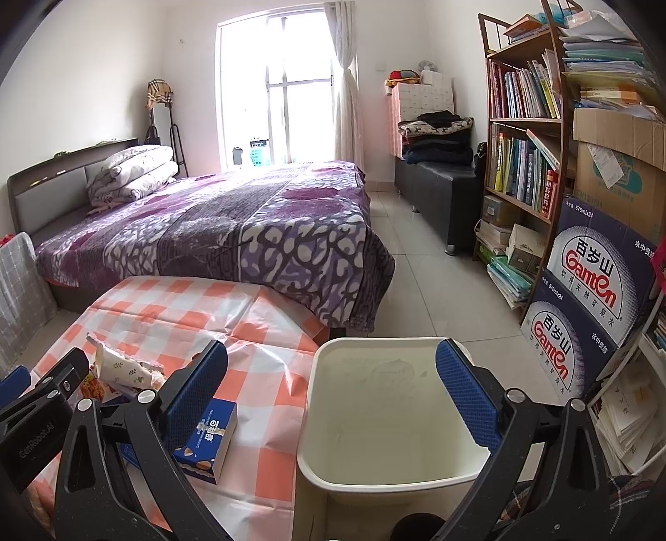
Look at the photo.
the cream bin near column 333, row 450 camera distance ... 41 cm
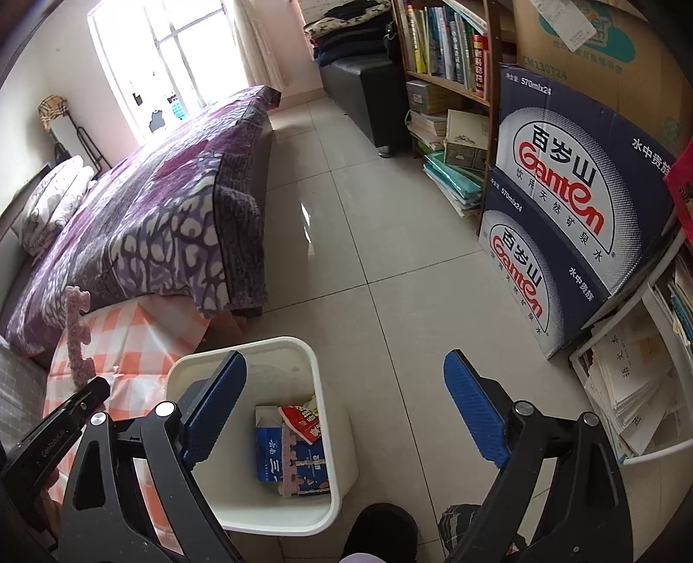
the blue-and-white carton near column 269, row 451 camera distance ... 39 cm
